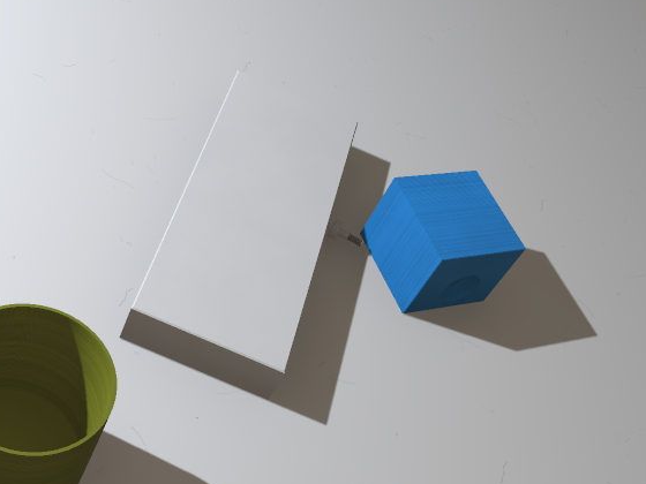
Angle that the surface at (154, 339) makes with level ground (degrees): 90°
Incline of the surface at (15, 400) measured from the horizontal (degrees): 0°
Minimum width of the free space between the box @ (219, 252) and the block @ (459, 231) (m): 0.026 meters
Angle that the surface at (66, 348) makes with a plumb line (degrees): 0°
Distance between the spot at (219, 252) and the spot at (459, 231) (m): 0.145 meters
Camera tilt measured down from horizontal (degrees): 44°
